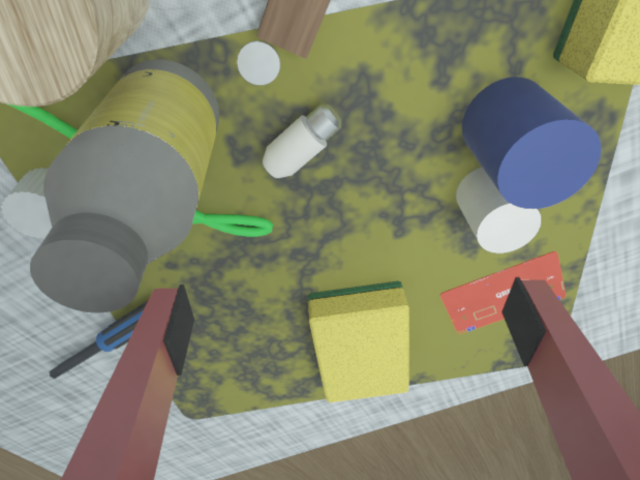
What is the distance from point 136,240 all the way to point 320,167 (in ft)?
0.45

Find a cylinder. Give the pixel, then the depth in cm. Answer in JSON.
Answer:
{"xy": [529, 143], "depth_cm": 19.6}

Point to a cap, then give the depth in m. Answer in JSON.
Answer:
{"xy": [28, 205], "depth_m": 0.233}

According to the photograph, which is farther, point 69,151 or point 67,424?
point 67,424

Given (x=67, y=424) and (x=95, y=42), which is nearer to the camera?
(x=95, y=42)

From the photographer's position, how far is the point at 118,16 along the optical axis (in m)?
0.16

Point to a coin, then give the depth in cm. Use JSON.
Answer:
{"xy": [258, 62], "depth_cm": 21.7}

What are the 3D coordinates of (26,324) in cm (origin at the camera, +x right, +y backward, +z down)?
(-21.1, -32.3, 6.0)

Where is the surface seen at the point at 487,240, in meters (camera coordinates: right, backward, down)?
(0.094, -0.249, 0.000)

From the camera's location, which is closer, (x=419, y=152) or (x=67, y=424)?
(x=419, y=152)

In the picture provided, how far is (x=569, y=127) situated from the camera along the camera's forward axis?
0.19 metres

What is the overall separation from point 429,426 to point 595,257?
7.096ft

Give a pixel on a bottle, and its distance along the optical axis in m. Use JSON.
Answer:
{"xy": [126, 186], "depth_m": 0.144}

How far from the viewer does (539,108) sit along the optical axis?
7.92 inches

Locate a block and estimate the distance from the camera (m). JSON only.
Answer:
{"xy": [293, 20], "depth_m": 0.197}

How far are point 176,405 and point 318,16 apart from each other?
342mm

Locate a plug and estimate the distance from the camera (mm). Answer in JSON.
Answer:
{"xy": [301, 141], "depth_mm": 226}

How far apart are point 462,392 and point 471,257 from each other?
0.17 meters

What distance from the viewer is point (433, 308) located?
0.34m

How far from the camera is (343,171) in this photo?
0.26 m

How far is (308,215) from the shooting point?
0.28 m

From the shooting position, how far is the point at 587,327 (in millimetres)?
369

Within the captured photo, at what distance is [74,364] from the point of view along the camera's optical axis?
1.097 feet
